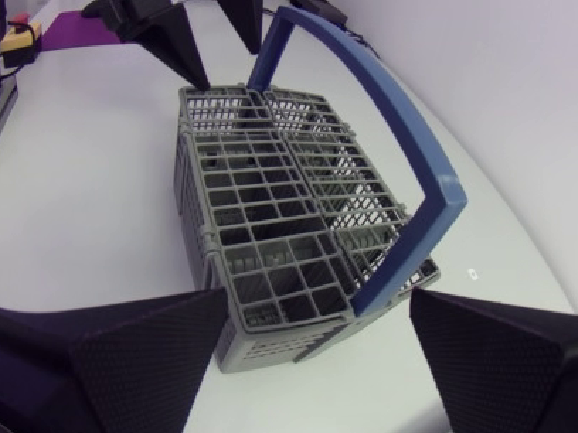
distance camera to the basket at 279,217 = 19.6 centimetres.
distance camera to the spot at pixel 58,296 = 22.4 centimetres.
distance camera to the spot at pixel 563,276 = 46.5 centimetres.
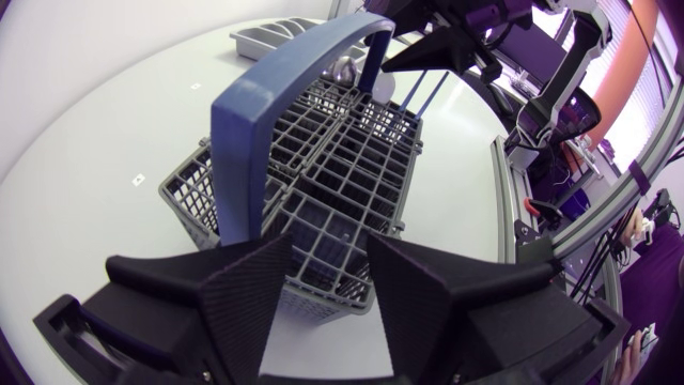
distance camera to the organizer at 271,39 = 51.9 centimetres.
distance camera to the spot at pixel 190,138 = 31.4 centimetres.
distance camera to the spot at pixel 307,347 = 18.6 centimetres.
